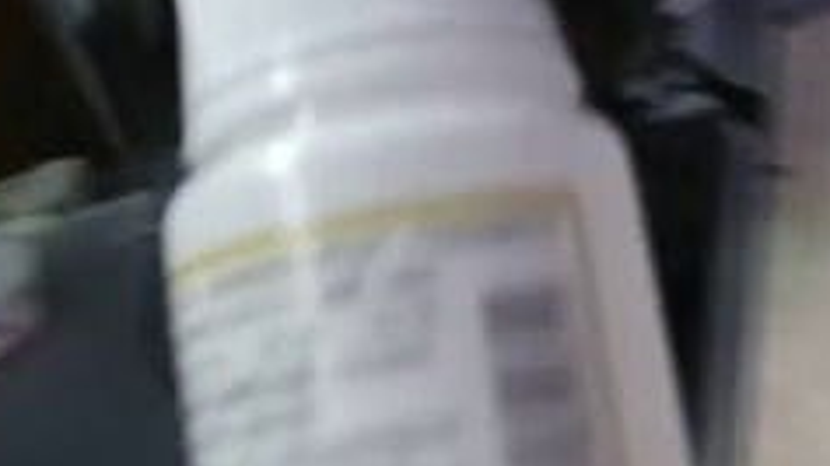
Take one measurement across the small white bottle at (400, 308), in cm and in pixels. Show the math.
Real size ≈ 3.0 cm
Endpoints: (175, 344), (649, 269)
Size in the image = √((649 − 175)² + (344 − 269)²) = 480 px
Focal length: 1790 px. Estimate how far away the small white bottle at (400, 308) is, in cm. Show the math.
Depth = focal length × real size ÷ size in the image = 1790 × 3.0 ÷ 480 = 11.2 cm
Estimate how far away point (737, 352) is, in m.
0.550
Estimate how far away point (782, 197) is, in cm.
62.4
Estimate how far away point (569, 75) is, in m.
0.119
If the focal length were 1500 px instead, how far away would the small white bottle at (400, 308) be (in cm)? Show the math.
Depth = focal length × real size ÷ size in the image = 1500 × 3.0 ÷ 480 = 9.4 cm
